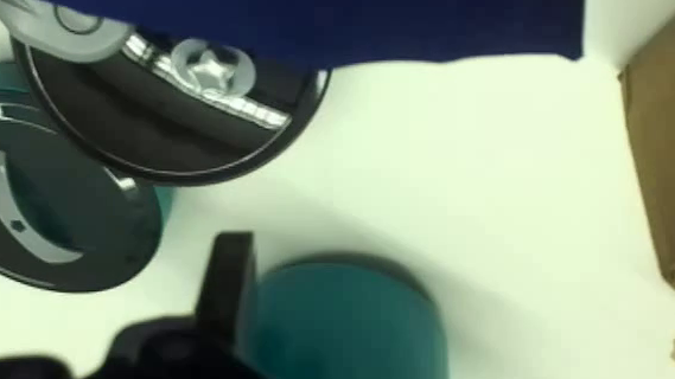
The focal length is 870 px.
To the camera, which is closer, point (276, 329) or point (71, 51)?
point (71, 51)

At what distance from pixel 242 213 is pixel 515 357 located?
156 millimetres

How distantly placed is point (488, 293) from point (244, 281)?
29.1 cm

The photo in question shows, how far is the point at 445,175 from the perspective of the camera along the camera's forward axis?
14.55 inches

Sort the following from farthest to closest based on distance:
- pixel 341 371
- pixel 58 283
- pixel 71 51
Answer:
1. pixel 58 283
2. pixel 341 371
3. pixel 71 51

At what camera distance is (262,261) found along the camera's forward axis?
1.376ft

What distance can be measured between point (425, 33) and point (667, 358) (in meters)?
0.324

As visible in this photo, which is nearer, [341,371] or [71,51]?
[71,51]

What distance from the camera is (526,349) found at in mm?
436

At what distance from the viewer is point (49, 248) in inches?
15.00

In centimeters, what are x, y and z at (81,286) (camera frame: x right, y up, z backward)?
(-11.6, -4.4, -39.5)

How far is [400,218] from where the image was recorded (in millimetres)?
390

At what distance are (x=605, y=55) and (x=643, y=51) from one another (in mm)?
13

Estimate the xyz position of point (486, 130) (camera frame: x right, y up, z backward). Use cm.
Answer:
(6.0, 2.4, -35.1)

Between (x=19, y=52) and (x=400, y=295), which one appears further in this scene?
(x=400, y=295)

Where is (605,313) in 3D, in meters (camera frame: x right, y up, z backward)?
(0.124, -0.057, -0.409)

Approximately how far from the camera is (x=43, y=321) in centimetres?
48.2

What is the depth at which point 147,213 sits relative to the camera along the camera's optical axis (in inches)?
14.36

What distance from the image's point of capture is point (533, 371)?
446 mm

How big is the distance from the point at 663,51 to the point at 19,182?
0.259 m

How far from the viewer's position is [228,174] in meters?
0.341

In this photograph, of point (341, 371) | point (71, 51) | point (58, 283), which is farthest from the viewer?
point (58, 283)

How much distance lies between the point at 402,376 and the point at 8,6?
20.7cm
